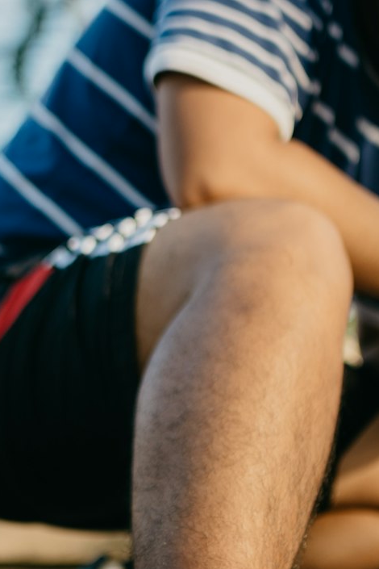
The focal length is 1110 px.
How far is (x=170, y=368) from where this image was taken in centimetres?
122

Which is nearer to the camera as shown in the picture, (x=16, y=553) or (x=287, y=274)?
(x=287, y=274)

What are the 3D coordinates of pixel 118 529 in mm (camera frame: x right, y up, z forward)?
(-125, -434, 1944)

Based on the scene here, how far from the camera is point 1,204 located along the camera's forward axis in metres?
1.89

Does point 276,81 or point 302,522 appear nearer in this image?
point 302,522

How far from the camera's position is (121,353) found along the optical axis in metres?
1.54

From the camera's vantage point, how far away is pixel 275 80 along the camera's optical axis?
5.09 feet

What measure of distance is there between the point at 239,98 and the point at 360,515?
36.1 inches

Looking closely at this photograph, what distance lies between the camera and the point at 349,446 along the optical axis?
2.02 metres

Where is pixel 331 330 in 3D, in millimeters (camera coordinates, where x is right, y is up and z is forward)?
(162, -53, 1268)

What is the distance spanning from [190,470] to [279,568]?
0.45 ft

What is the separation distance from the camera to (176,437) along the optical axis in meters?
1.15

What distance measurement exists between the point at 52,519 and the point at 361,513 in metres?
0.60

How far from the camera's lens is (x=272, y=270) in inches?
49.6

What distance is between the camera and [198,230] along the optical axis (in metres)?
1.40

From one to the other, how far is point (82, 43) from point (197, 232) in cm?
70

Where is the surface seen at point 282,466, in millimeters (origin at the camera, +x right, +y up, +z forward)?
(96, -188, 1138)

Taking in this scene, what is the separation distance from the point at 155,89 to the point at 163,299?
0.35 m

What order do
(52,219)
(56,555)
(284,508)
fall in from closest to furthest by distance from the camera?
(284,508), (52,219), (56,555)

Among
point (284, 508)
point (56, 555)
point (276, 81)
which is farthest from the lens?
point (56, 555)

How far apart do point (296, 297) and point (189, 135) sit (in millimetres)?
364

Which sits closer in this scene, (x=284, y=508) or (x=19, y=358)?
(x=284, y=508)

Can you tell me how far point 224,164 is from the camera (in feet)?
4.91
